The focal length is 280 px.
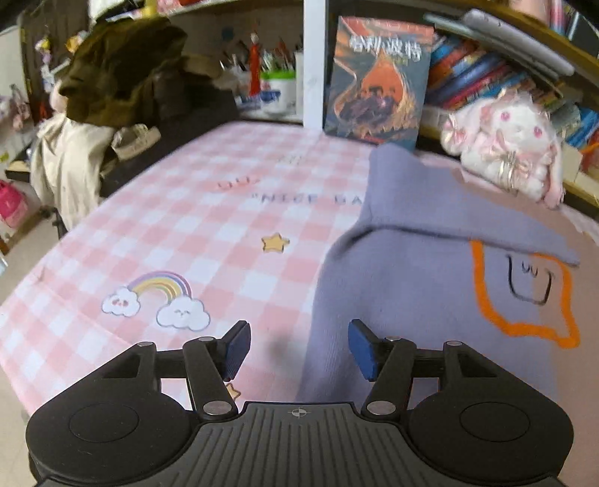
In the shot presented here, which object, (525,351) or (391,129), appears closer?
(525,351)

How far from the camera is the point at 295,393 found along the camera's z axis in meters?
0.15

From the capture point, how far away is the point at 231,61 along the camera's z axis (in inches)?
24.17

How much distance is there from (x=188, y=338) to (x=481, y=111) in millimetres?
503

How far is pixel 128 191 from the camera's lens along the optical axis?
33.0 centimetres

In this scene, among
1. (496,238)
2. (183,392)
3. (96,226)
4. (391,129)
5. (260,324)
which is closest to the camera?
(183,392)

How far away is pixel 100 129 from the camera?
0.37m

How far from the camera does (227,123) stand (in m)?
0.54

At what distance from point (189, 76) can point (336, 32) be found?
0.33m

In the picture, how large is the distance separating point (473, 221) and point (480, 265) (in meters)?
0.06

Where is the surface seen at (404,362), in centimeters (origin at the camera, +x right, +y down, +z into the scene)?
(3.4, 3.4, 8.3)

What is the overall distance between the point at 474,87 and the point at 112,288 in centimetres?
64.5

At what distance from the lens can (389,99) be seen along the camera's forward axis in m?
0.38

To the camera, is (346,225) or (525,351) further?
(346,225)

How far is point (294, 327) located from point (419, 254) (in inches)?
5.00

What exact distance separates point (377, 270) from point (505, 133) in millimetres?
347

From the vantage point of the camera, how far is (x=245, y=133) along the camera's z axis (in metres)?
0.48

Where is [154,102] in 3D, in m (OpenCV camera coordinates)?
(-0.266, -0.286, 0.401)

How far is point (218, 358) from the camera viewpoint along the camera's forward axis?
9.6 cm

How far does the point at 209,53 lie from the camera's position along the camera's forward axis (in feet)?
2.10

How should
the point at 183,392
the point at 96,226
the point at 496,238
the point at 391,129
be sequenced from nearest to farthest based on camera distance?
the point at 183,392 < the point at 496,238 < the point at 96,226 < the point at 391,129

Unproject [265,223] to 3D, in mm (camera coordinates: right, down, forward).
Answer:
(-34, -35, 274)

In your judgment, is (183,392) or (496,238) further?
(496,238)
